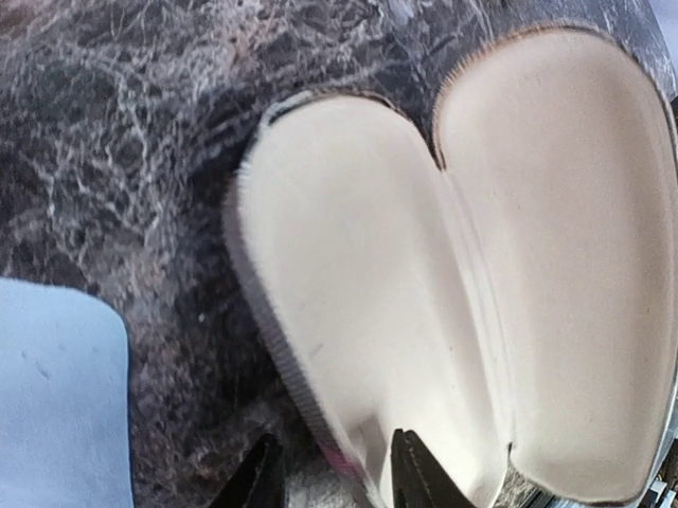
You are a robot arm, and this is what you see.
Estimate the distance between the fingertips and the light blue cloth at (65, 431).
76 millimetres.

